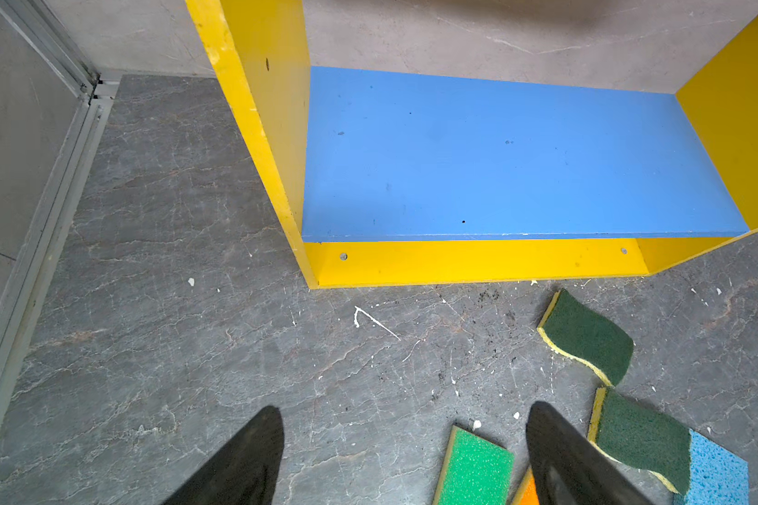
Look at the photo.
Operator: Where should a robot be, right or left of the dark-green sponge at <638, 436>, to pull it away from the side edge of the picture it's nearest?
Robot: Left
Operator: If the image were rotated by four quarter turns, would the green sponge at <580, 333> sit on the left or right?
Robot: Right
